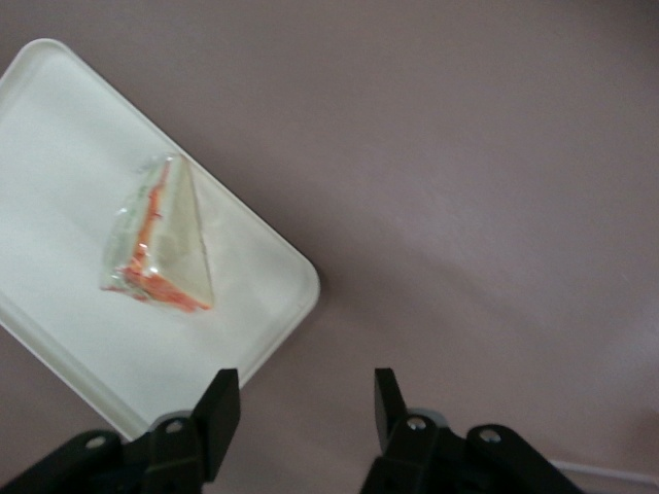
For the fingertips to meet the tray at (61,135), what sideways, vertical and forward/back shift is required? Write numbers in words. Left: two hundred sixty-seven millimetres, up: one hundred thirty-five millimetres, forward: two hundred sixty millimetres
